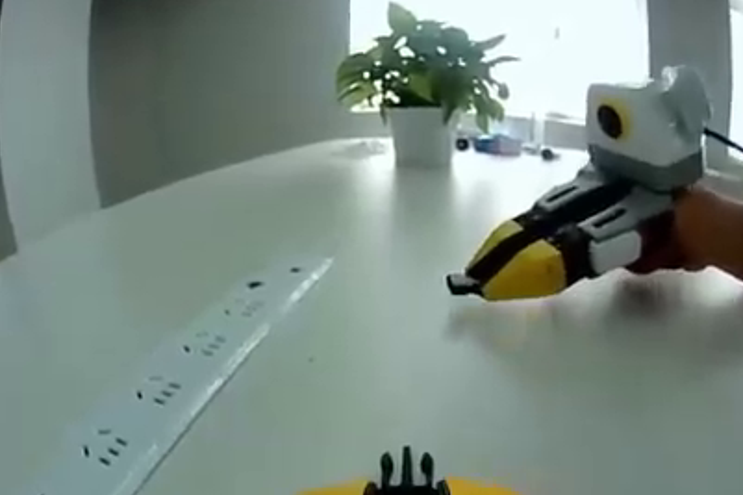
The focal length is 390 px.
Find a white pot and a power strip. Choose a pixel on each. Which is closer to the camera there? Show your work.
White pot: pixel (425, 141), depth: about 75.4 cm
Power strip: pixel (125, 436), depth: about 13.8 cm
Depths: 13.8 < 75.4
Closer to the camera: power strip
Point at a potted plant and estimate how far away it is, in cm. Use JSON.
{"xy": [425, 71], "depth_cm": 66.0}
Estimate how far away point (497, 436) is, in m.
0.148
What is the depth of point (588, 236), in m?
0.200
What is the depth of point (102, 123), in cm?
202.0
